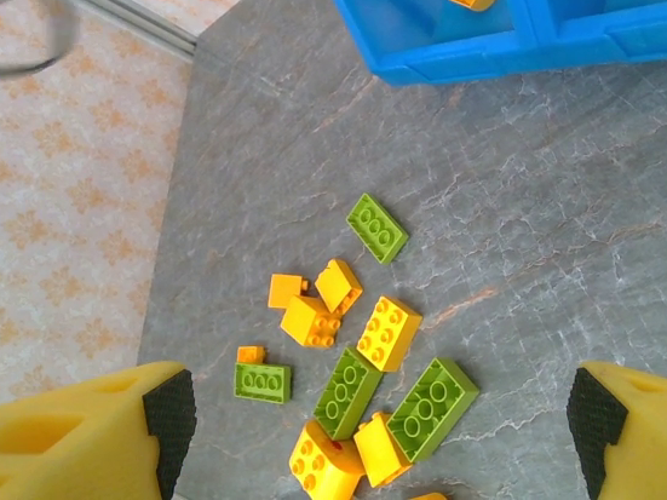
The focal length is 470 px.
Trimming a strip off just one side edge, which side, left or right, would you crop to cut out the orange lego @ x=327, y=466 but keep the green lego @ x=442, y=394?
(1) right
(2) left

(2)

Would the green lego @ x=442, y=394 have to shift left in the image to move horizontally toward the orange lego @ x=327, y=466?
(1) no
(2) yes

(2)

